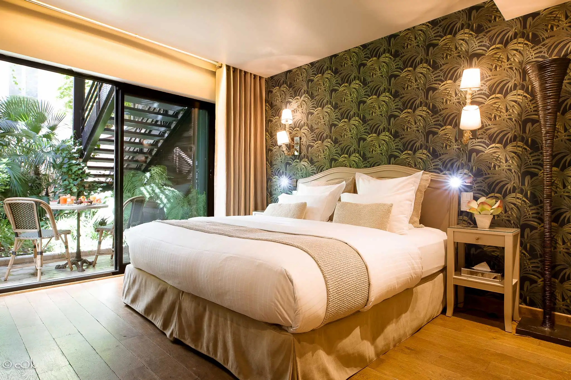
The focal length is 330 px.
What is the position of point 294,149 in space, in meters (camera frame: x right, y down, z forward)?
(0.12, -0.53, 4.40)

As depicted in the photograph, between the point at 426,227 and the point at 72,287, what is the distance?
345 cm

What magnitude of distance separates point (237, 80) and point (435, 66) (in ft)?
8.16

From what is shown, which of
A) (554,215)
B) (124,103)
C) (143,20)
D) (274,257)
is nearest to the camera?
(274,257)

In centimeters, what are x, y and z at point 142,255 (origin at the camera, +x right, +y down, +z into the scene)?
(-104, 47, 241)

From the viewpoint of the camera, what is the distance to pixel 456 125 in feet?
9.85

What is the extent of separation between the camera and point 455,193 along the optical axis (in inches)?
115

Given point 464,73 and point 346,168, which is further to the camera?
point 346,168

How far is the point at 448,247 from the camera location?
8.52ft

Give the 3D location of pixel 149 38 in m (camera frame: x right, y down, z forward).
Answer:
(-1.47, -1.64, 3.60)

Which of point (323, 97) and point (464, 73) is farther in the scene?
point (323, 97)

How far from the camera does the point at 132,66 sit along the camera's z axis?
3.70 m

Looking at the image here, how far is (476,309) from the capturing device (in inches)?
109

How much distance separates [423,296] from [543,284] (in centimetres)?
89

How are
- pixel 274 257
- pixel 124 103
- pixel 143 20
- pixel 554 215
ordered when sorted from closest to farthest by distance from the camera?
1. pixel 274 257
2. pixel 554 215
3. pixel 143 20
4. pixel 124 103

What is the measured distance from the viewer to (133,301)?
2.62 metres

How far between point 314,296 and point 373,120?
259 centimetres

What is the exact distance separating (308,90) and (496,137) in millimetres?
2271

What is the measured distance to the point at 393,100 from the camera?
3432mm

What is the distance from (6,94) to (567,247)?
18.3 ft

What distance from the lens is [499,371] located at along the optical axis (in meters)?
1.79

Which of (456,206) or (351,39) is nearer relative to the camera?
(456,206)

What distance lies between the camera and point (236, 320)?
1.68 metres
